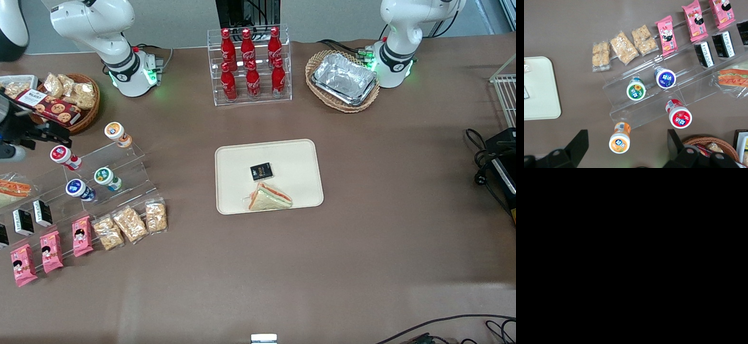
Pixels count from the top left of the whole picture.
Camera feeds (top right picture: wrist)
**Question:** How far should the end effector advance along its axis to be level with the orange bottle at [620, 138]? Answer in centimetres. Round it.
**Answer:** 18 centimetres

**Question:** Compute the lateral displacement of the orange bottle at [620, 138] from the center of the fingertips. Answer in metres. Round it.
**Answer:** Left by 0.04 metres

